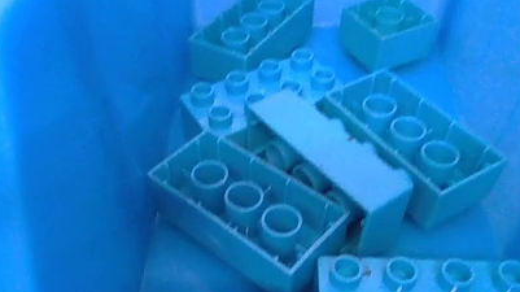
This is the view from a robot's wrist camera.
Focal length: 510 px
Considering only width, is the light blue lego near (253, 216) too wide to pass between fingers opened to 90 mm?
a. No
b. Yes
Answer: a.
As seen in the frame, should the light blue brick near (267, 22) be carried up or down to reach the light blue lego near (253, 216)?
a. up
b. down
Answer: b.
